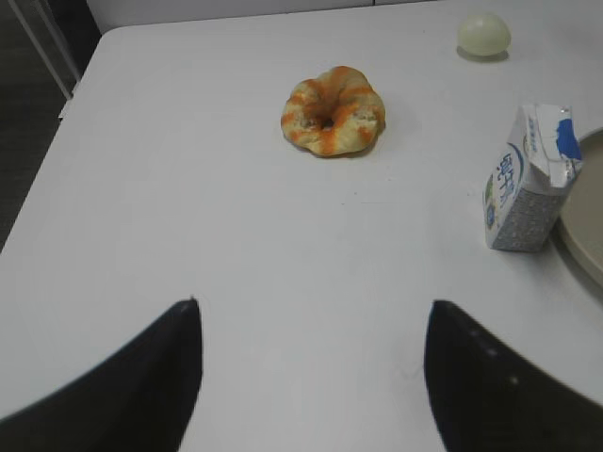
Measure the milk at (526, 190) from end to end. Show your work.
True size ≈ 11.5 cm
Endpoints: (500, 249), (563, 107)
Size in the image = sqrt((563 - 500)^2 + (249 - 107)^2) = 155 px
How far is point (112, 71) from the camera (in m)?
0.542
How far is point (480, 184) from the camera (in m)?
0.417
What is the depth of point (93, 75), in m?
0.538
